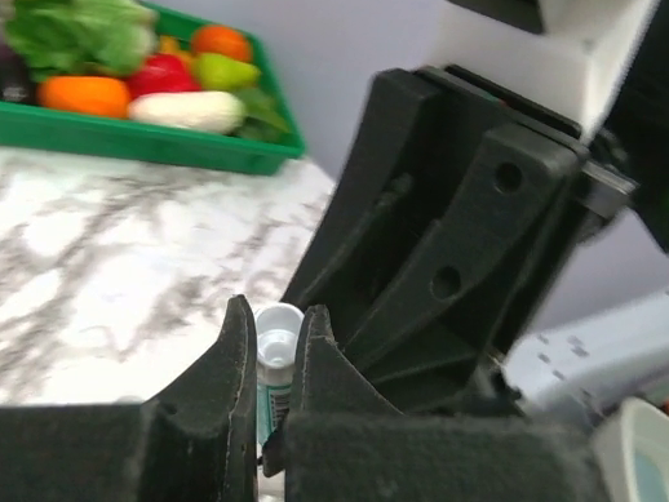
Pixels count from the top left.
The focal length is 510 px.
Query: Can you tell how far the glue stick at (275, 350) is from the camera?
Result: 4.3 inches, roughly.
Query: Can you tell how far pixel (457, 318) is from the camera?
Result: 6.8 inches, roughly.
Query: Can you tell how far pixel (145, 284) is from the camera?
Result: 19.4 inches, roughly.
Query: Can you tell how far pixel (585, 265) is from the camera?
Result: 28.2 inches, roughly.
